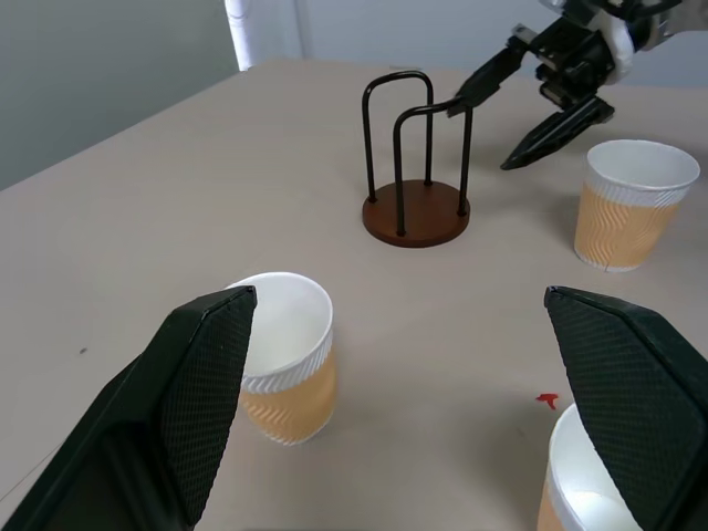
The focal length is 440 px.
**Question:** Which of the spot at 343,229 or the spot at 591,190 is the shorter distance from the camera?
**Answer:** spot at 591,190

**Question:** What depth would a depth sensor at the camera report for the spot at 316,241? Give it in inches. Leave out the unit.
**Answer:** 16.3

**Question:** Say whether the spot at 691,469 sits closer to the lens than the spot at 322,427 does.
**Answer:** yep

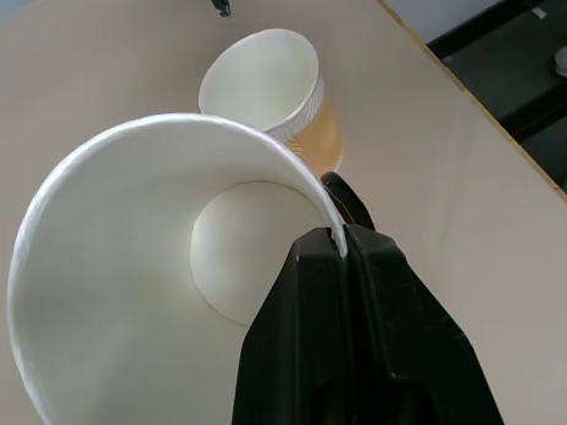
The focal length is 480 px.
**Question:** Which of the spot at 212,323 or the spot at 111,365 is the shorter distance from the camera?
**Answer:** spot at 111,365

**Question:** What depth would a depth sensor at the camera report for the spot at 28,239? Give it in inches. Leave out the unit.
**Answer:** 3.6

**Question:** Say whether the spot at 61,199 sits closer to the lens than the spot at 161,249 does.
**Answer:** yep

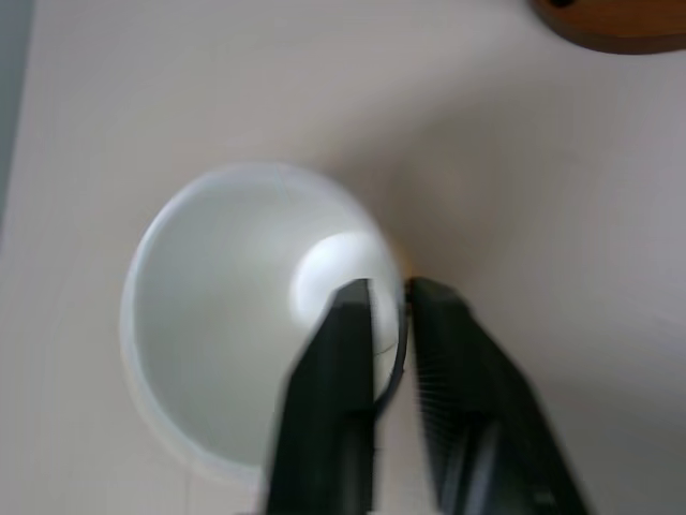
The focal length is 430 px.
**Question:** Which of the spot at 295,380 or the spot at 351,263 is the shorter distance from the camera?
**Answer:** spot at 295,380

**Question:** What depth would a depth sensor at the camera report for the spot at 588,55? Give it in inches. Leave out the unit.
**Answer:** 6.0

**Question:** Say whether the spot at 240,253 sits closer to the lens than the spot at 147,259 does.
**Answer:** nope

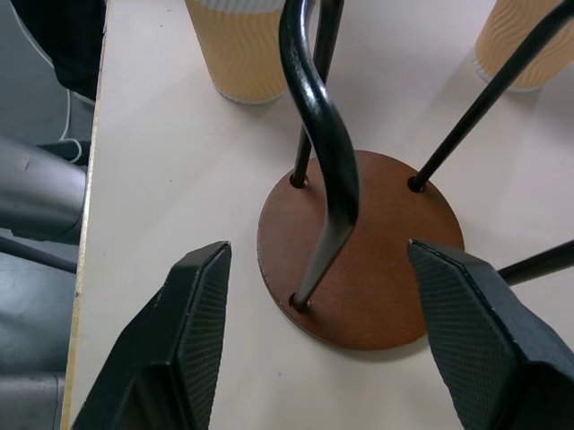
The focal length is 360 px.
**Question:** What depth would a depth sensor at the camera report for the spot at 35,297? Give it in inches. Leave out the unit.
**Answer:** 35.7

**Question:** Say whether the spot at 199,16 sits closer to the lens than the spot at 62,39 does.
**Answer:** yep

